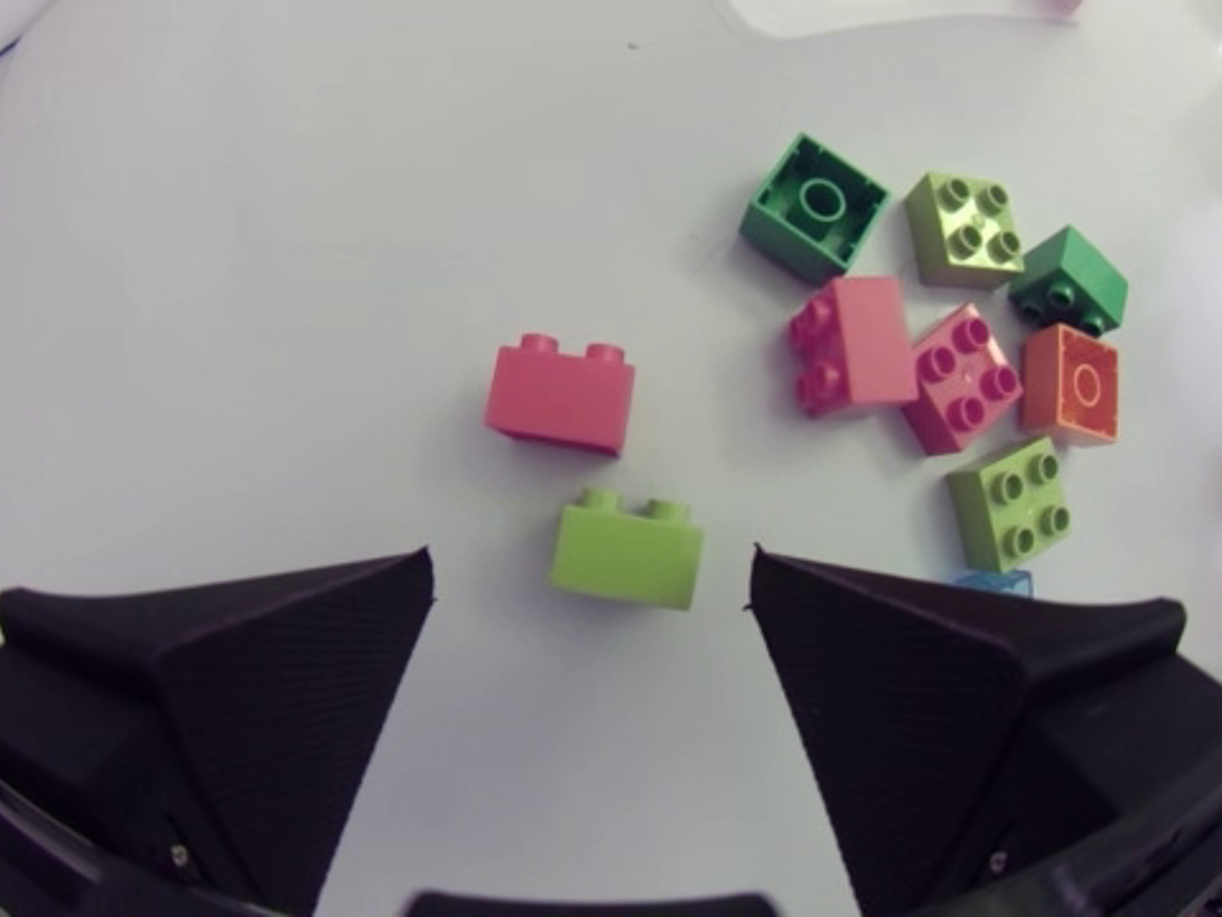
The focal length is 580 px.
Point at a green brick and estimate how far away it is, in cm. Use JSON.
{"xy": [627, 556], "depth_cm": 12.1}
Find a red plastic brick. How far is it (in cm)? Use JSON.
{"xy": [558, 393], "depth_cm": 12.7}
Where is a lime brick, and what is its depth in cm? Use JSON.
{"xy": [1006, 492], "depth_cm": 13.0}
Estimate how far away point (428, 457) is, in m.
0.16
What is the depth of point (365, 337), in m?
0.17
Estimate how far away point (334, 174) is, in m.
0.17
